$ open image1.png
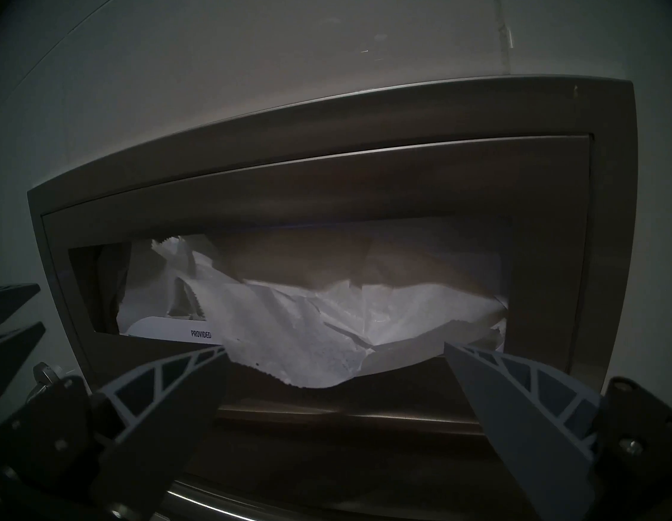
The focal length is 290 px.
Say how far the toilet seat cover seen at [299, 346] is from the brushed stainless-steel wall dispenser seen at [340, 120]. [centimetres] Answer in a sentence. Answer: It comes to 11.1 cm.
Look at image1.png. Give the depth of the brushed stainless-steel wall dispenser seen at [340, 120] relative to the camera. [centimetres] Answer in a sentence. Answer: It's about 13.2 cm away.
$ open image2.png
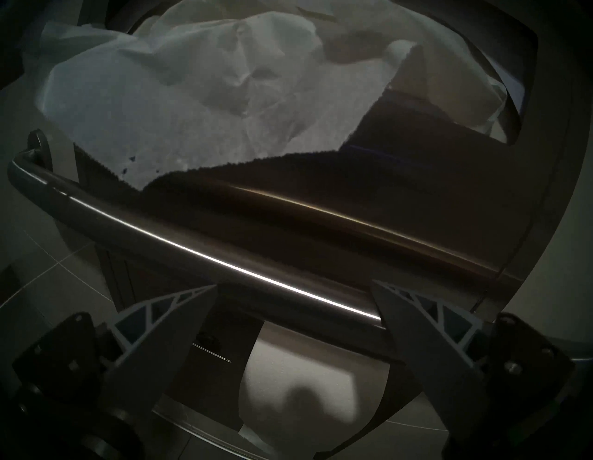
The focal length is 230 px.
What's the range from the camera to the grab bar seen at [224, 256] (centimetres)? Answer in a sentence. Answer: The camera is 13.0 cm from the grab bar seen at [224, 256].
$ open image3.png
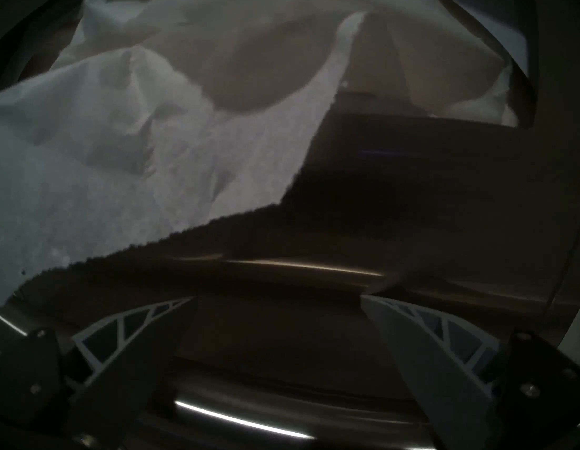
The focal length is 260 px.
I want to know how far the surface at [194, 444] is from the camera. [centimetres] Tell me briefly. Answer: About 8.0 cm from the camera.
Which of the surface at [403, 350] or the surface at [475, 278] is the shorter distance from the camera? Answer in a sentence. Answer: The surface at [403, 350] is nearer.
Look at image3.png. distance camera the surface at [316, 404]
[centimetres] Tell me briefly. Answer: 8.5 cm from the camera.
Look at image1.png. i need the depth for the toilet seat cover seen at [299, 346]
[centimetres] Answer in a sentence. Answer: I'd estimate 14.3 cm.
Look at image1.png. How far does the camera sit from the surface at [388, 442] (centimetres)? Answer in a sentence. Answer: It's about 20.3 cm away.
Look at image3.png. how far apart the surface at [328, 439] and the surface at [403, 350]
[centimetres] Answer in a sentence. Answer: That's roughly 3.9 cm.
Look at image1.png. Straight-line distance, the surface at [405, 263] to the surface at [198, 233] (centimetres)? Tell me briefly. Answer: Looks like 12.5 cm.
